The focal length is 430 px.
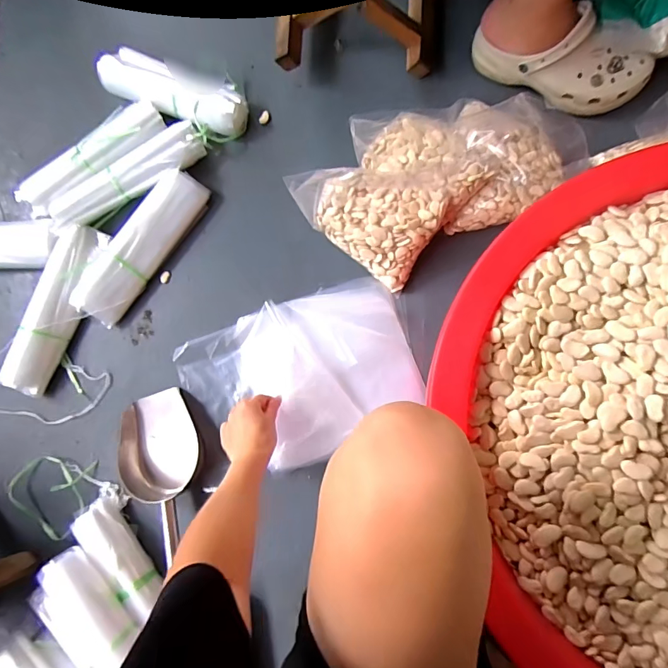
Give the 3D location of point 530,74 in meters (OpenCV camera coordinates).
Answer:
(0.297, -0.392, 0.644)

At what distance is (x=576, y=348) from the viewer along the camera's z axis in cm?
41.8

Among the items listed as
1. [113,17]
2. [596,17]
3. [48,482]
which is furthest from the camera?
[113,17]

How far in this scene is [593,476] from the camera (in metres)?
0.385

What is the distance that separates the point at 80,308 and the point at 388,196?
52.2 cm

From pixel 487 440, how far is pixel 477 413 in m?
0.028

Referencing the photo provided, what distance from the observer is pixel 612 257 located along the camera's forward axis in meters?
0.415

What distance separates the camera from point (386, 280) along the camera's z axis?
2.166ft

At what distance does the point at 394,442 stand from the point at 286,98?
69.8 centimetres

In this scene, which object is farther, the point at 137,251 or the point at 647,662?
the point at 137,251

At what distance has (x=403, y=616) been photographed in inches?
9.48

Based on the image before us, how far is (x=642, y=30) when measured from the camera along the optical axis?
1.962 feet

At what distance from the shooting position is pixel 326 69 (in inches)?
29.35

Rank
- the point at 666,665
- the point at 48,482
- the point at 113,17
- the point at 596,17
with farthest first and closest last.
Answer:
the point at 113,17 → the point at 48,482 → the point at 596,17 → the point at 666,665

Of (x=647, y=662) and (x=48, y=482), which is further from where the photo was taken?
(x=48, y=482)

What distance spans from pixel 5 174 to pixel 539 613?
1.053m

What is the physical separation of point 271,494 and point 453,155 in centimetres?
56.3

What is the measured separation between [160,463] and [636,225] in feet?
2.274

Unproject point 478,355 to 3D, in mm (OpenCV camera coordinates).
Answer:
(149, 22, 438)

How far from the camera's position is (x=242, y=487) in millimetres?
449

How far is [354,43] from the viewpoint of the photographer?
74.0 centimetres

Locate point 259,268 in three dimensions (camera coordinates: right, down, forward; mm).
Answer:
(-128, -112, 731)

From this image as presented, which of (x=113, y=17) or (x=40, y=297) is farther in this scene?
(x=113, y=17)
